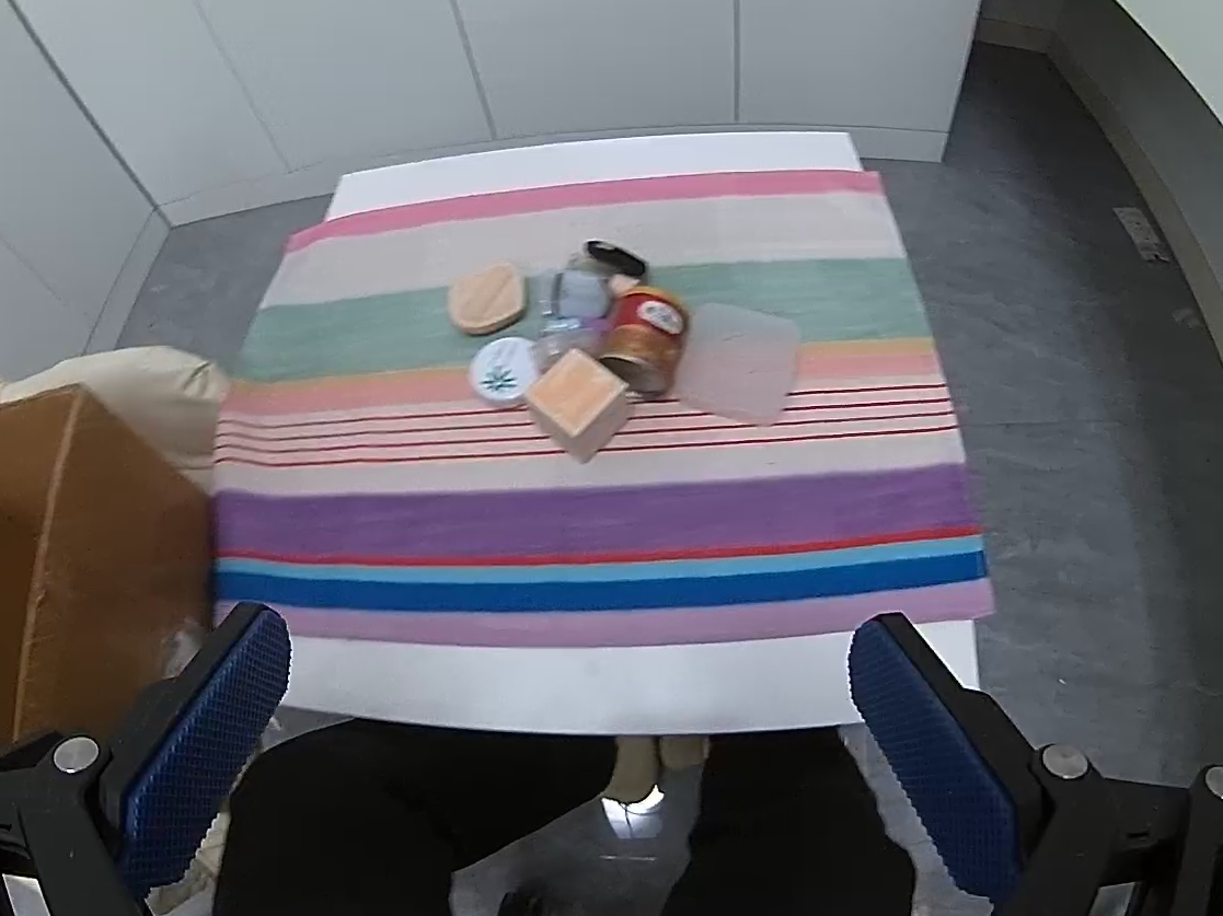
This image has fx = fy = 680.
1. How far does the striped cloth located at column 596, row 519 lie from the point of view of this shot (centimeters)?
Around 45.9 cm.
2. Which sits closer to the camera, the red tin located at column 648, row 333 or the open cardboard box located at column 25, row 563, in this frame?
The red tin.
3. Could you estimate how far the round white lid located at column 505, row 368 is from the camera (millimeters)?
Around 511 mm.
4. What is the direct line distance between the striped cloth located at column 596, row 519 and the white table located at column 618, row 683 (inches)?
Around 4.5 in.
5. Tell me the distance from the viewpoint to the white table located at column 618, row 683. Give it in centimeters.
Around 40.4 cm.
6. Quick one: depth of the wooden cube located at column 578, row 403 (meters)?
Around 0.454 m.
